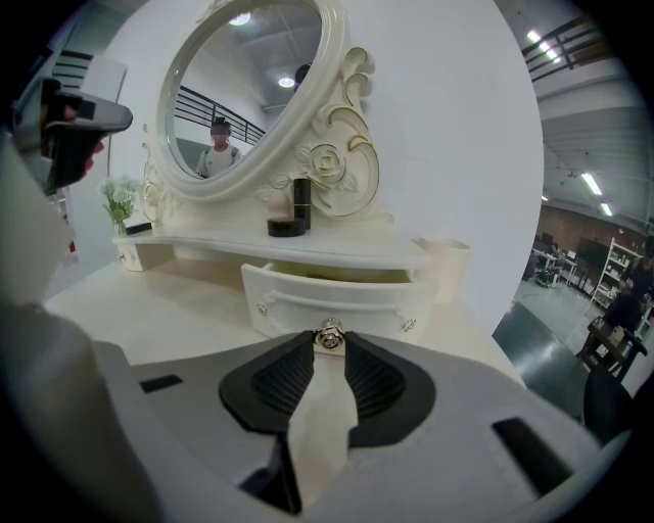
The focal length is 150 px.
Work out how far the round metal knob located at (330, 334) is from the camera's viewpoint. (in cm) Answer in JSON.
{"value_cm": 10.5}
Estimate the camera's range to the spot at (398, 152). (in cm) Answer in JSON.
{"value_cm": 21.1}
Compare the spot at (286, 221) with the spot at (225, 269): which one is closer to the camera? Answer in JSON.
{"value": "spot at (286, 221)"}
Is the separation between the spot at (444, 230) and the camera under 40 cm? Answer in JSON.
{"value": true}
